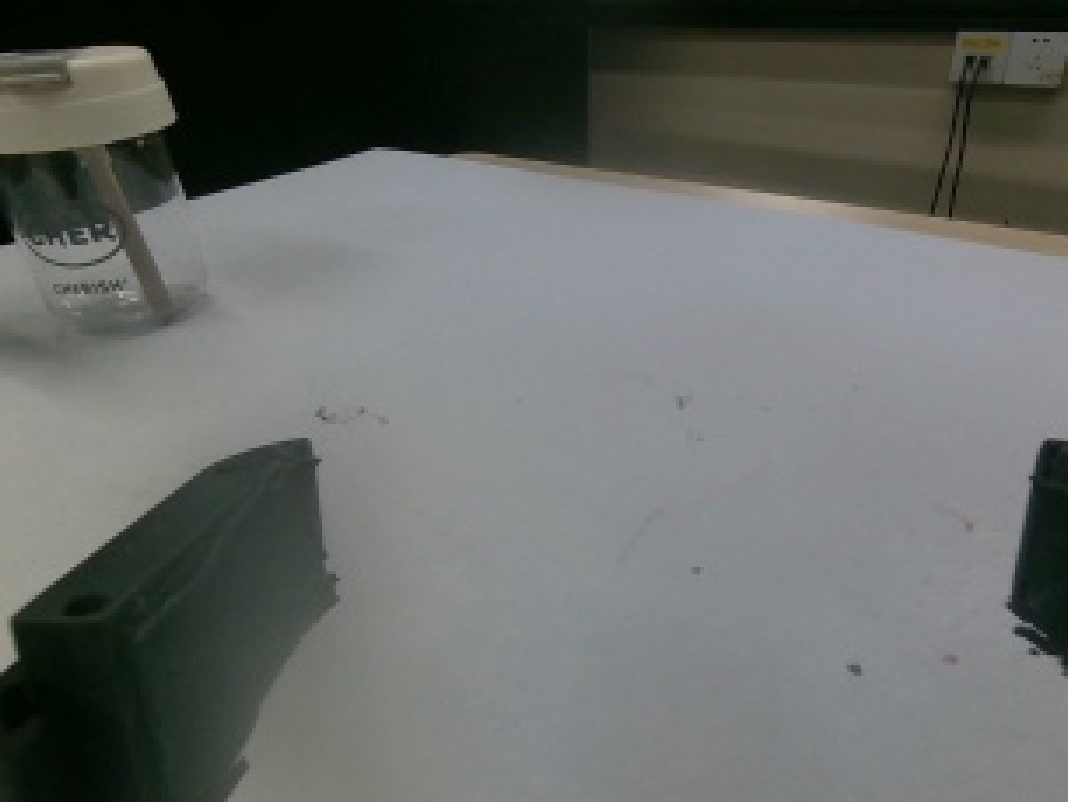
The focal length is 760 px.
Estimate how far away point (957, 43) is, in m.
1.268
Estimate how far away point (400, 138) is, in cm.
106.8
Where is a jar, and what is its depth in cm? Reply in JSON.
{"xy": [75, 183], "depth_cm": 31.4}
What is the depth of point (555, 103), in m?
1.366
